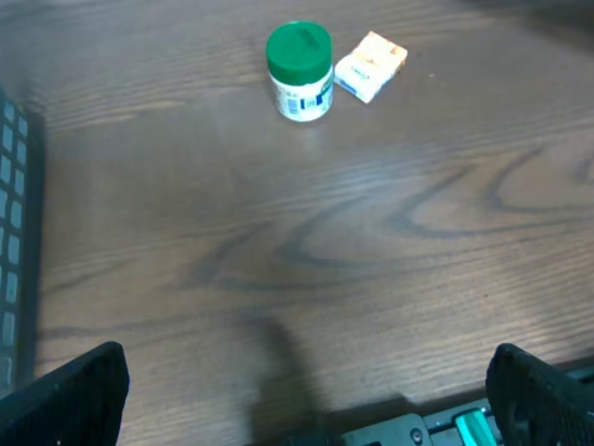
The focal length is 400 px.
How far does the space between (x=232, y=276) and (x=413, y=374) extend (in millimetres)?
188

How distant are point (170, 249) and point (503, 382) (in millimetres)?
364

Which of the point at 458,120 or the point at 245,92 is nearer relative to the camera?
the point at 458,120

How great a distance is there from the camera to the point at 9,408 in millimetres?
64

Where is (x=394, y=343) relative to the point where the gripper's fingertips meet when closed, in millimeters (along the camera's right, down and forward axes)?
(86, 74, 261)

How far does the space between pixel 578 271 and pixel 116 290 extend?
0.440m

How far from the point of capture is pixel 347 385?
346mm

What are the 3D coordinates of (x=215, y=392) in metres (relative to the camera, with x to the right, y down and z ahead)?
(-0.071, 0.148, 0.351)

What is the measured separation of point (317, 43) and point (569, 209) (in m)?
0.298

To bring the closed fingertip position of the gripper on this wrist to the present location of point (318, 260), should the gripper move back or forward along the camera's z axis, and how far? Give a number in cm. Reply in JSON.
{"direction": "forward", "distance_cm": 29.6}

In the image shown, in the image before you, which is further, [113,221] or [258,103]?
[258,103]

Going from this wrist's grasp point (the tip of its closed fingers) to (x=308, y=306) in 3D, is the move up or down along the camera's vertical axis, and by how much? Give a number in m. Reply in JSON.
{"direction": "down", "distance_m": 0.044}

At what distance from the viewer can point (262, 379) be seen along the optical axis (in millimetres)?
352

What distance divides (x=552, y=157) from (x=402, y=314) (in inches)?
9.25

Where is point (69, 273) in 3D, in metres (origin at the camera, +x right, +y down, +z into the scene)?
(-0.228, 0.050, 0.405)

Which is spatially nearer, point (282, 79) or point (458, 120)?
point (282, 79)

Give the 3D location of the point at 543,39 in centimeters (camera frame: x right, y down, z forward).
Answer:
(30.0, -22.3, 47.8)

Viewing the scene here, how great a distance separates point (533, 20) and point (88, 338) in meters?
0.619

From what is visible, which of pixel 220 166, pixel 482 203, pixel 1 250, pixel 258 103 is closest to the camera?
pixel 1 250

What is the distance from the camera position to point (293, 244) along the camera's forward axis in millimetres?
400

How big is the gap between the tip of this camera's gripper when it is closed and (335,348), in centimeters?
27.7

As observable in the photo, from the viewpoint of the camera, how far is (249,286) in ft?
1.266

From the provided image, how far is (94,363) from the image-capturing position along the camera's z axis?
8.4 cm

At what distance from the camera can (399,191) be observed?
1.359ft

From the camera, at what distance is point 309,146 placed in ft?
1.454

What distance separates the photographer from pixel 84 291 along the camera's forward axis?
1.297ft

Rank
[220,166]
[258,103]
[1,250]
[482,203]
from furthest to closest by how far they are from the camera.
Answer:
[258,103] > [220,166] > [482,203] > [1,250]
